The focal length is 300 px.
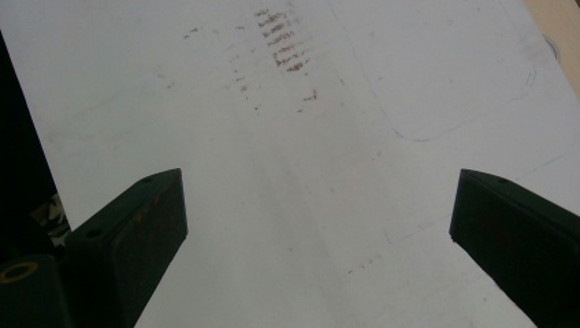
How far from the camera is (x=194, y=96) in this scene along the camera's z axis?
0.912ft

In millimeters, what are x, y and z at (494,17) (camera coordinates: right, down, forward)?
(222, -159, 317)

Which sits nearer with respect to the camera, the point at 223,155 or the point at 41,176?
the point at 223,155

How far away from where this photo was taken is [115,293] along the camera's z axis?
0.06 metres

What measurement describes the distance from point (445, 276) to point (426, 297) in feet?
0.09

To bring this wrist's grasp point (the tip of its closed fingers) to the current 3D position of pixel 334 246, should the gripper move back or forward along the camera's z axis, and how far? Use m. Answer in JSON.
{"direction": "forward", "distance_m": 0.156}

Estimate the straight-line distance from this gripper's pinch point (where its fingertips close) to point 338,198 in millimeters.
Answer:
169

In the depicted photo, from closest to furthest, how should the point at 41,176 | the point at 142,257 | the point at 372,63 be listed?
the point at 142,257 → the point at 372,63 → the point at 41,176

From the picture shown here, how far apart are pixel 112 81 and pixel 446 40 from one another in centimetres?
33.5

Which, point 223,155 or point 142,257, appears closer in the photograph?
point 142,257

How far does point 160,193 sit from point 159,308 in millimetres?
219

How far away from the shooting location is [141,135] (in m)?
0.27

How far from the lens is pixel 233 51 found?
0.943 ft

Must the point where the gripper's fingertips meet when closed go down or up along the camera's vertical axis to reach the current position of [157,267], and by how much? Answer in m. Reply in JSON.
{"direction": "down", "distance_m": 0.019}

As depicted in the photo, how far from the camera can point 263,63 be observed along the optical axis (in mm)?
288

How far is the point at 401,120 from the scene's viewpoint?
11.47 inches

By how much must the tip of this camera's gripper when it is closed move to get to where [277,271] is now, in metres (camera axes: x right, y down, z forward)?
(-0.019, 0.086, 0.149)

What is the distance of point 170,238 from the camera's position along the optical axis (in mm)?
85

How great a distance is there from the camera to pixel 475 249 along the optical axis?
87 millimetres

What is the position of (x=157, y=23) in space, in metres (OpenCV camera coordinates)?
(-0.126, -0.136, 0.285)

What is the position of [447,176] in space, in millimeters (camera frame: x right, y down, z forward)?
(155, 12, 287)

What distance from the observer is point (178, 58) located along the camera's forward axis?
0.925 feet

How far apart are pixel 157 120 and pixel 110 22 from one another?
4.28 inches

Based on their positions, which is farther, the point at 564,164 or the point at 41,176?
the point at 41,176

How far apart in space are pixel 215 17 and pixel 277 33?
62 mm

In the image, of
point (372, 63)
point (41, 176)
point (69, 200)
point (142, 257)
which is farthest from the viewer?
point (41, 176)

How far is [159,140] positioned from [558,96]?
0.41 meters
